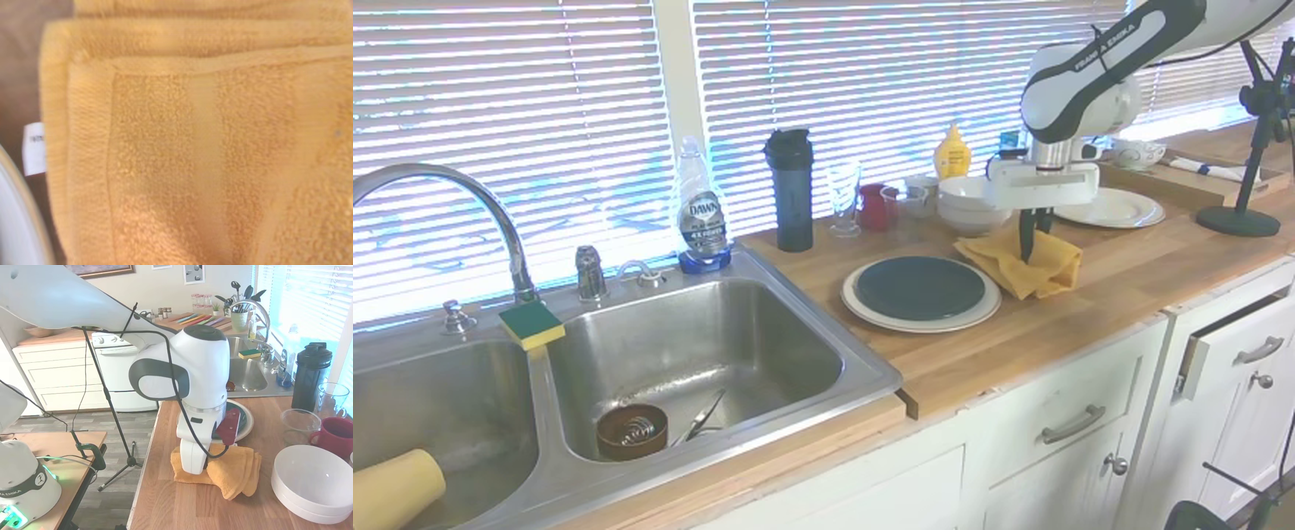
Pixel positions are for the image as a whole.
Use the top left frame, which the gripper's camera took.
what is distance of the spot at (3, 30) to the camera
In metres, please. ~0.199 m
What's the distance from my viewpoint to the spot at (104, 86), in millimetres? ~184 mm
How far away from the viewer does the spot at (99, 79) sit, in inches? ~7.3 in
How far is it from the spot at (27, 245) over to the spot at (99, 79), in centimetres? ~9.4 cm
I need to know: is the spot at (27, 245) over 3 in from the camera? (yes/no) yes
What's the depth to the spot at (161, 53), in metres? ~0.188 m
